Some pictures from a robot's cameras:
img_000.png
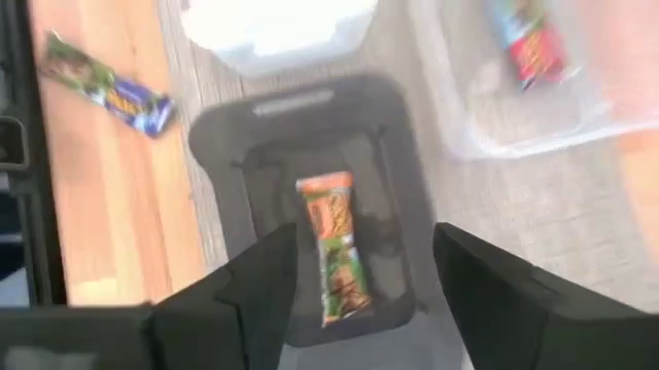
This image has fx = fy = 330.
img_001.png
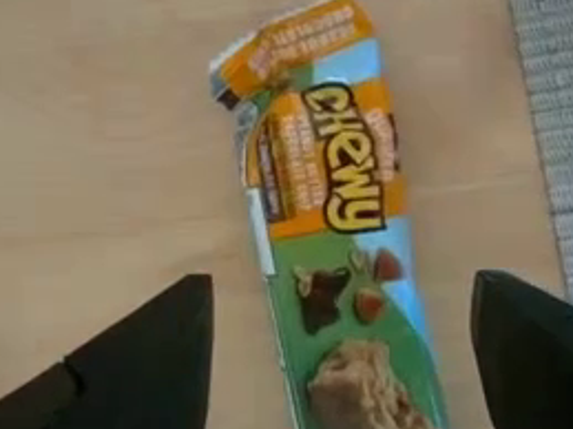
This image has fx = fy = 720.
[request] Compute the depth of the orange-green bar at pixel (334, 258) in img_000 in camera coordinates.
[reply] roughly 25.6 centimeters
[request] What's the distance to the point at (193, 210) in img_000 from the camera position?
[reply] roughly 28.9 centimeters
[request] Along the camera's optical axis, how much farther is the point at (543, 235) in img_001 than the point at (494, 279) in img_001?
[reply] roughly 6.7 centimeters
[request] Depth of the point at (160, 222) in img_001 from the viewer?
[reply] roughly 17.8 centimeters
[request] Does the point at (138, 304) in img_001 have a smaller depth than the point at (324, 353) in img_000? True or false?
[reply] true
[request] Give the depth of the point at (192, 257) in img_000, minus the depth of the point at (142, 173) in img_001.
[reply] 10.9 centimeters
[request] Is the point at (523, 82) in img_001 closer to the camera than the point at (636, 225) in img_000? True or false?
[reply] true
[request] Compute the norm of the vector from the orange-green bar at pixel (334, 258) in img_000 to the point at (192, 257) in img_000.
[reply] roughly 12.7 centimeters
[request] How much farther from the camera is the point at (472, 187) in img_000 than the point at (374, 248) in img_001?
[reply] 12.7 centimeters
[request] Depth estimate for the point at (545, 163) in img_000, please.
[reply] roughly 28.4 centimeters
